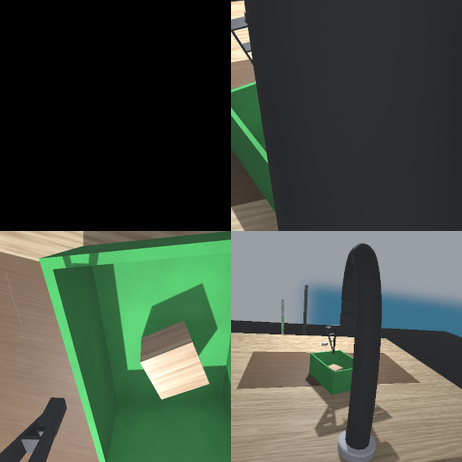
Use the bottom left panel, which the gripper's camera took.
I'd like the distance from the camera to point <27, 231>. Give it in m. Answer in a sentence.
Point <27, 231> appears at a camera distance of 0.189 m.
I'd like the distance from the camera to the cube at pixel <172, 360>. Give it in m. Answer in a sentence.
From the viewpoint of this photo, the cube at pixel <172, 360> is 0.174 m away.
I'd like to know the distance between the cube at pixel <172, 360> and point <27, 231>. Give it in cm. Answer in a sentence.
The direct distance between the cube at pixel <172, 360> and point <27, 231> works out to 16.5 cm.
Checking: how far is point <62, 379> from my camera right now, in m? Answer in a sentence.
The range from the camera to point <62, 379> is 0.265 m.
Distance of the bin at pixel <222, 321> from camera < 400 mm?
Yep.
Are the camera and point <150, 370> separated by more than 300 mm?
Nope.
